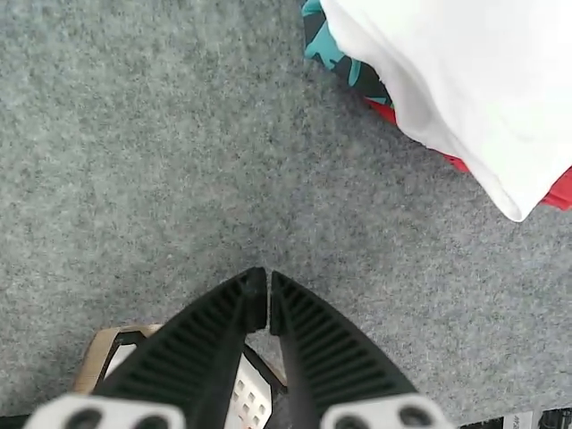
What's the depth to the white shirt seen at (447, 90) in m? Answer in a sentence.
Looking through the camera, the white shirt seen at (447, 90) is about 0.157 meters away.
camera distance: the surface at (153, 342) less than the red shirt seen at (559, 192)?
Yep.
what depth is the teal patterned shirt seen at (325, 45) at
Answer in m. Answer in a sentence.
The z-distance from the camera to the teal patterned shirt seen at (325, 45) is 0.183 meters.
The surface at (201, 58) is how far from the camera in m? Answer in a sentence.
From the lens, the surface at (201, 58) is about 0.204 meters away.
